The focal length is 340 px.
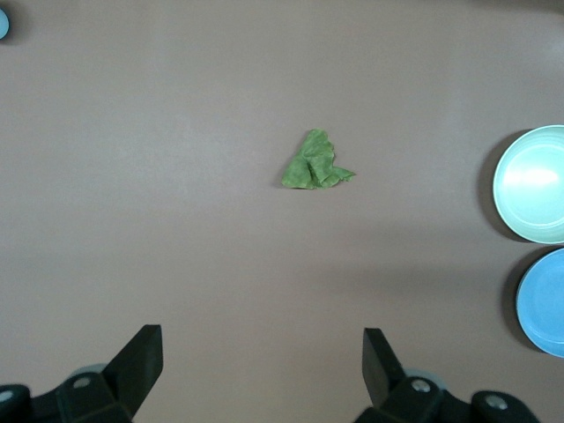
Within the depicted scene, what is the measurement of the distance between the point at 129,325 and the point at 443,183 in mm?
611

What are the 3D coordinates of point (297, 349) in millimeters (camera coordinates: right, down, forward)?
(23, 240, 610)

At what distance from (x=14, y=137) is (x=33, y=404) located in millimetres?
665

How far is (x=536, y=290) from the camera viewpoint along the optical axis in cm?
58.5

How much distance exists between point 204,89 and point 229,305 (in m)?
0.381

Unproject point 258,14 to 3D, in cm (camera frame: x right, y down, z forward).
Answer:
(-4.5, -34.3, 57.9)

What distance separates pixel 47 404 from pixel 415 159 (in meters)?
0.589

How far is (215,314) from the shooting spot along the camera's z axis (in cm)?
60.9

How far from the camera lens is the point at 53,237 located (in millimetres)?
607

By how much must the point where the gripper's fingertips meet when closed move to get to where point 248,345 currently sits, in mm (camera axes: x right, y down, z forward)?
(-56, 170, 447)

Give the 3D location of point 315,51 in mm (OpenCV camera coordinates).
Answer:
(53, -280, 581)

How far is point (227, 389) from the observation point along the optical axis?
2.022ft

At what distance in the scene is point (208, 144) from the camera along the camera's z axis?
0.593 m

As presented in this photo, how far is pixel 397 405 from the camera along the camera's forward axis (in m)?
0.096

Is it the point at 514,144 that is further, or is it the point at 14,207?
the point at 14,207

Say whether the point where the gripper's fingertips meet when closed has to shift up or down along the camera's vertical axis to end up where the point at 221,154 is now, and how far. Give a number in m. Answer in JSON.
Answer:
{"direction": "up", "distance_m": 0.168}

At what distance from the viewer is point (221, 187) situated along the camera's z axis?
59.7cm

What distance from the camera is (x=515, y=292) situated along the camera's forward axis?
59.8 centimetres

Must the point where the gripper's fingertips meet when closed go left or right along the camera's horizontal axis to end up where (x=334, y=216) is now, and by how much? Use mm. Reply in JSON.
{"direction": "right", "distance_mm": 97}

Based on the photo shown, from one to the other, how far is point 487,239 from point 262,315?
0.419m

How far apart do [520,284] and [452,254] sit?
4.74 inches

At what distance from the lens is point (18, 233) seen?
1.991 ft

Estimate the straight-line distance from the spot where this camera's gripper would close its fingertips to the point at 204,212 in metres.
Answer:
0.459
